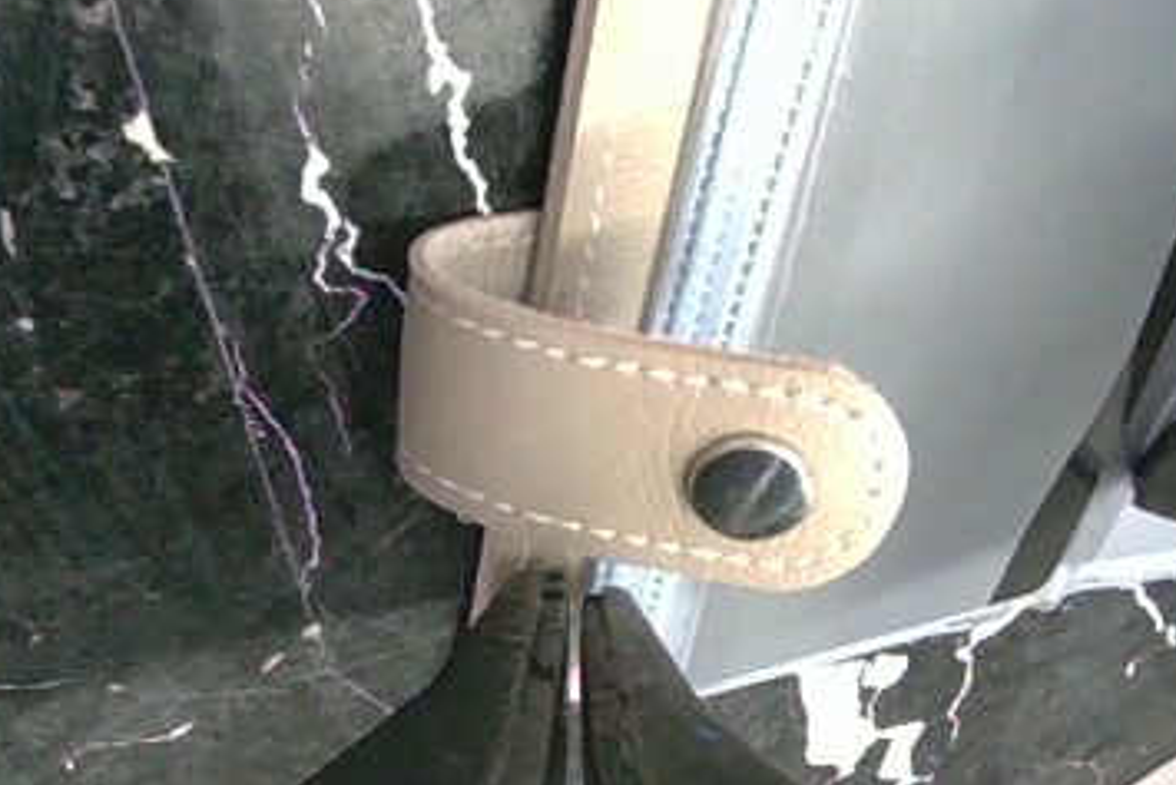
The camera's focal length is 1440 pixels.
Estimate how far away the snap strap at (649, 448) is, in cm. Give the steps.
Physical size ≈ 4.2 cm
Endpoints: (406, 330), (868, 554)
Size in the image = √((868 − 406)² + (554 − 330)²) = 513 px
Depth = focal length × physical size ÷ size in the image = 1440 × 4.2 ÷ 513 = 11.8 cm
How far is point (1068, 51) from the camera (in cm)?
12.4
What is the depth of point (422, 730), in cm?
10.1
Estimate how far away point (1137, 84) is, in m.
0.130
